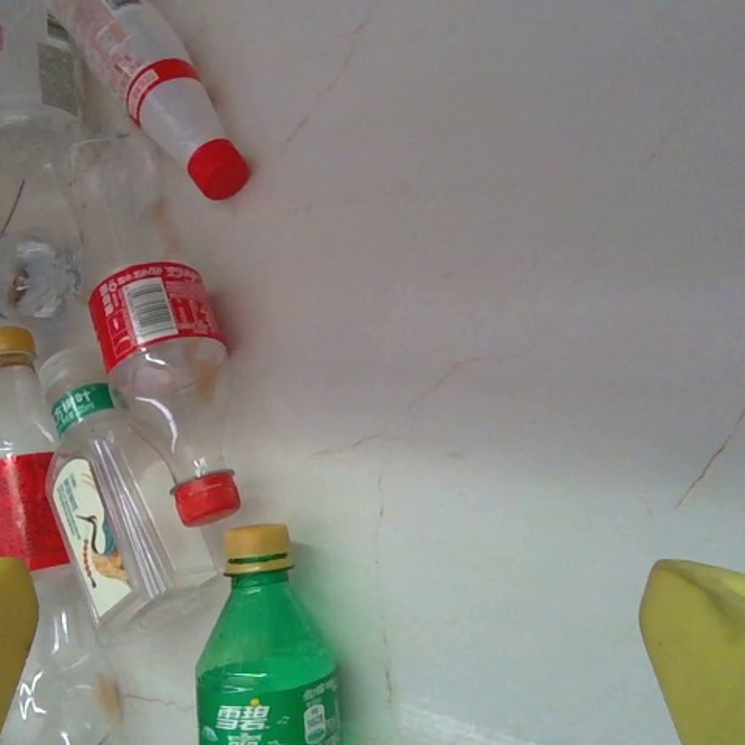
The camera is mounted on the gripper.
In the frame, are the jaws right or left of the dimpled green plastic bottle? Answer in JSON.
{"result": "right"}
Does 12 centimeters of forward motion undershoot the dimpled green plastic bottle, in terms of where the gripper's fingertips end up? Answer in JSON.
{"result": false}
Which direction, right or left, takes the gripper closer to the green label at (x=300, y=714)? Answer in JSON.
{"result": "left"}
